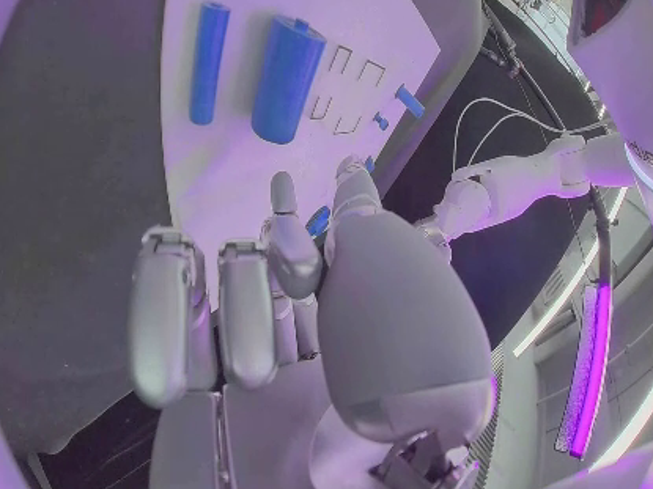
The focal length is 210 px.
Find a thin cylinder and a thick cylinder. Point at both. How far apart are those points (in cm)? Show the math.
Thin cylinder: pixel (210, 60), depth ≈ 8.1 cm
Thick cylinder: pixel (290, 77), depth ≈ 10.2 cm
Offset in the image plane ≈ 3.7 cm
Depth offset = 10.2 - 8.1 = 2.1 cm
Distance = sqrt(offset in the image plane^2 + depth offset^2) = sqrt(3.7^2 + 2.1^2) = 4.3 cm
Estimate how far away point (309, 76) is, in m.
0.107
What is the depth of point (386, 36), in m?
0.176
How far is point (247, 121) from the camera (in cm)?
13.7
